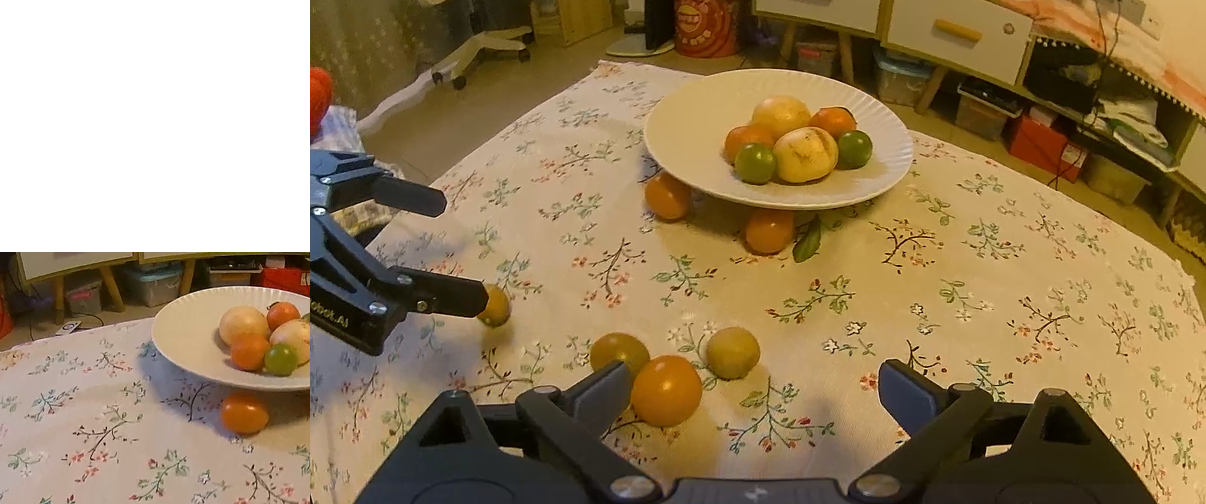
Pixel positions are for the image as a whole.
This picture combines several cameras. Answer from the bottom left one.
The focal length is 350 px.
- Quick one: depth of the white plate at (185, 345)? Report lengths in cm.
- 33.7 centimetres.
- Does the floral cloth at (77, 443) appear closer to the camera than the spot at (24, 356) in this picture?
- Yes.
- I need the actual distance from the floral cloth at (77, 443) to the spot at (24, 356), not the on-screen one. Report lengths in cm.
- 18.3 centimetres.
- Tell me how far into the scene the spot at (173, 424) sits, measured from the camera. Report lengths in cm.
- 28.4 centimetres.
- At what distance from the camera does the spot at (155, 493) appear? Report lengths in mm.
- 230 millimetres.
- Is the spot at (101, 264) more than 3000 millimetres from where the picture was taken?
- No.
